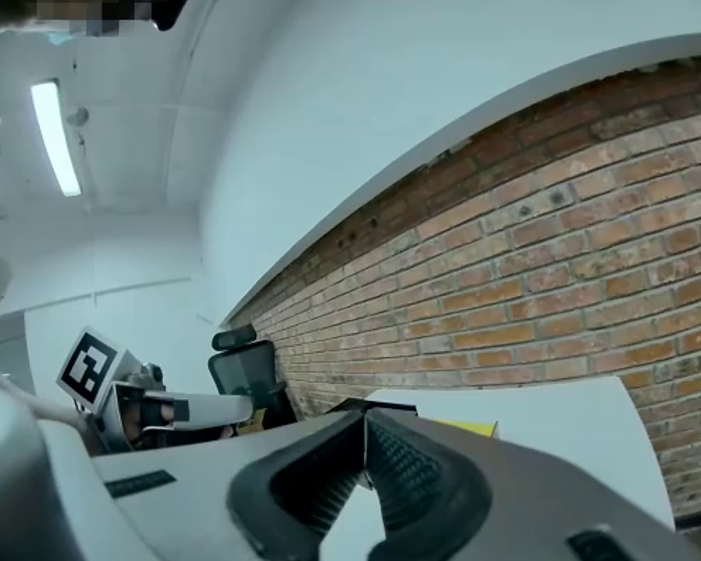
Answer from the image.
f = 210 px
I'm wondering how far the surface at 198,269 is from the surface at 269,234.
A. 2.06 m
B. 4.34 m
A. 2.06 m
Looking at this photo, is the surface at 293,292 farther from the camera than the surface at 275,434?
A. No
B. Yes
B. Yes
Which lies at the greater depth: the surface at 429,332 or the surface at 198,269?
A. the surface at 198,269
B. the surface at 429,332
A. the surface at 198,269
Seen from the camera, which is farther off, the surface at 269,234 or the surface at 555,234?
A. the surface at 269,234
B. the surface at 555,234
A. the surface at 269,234
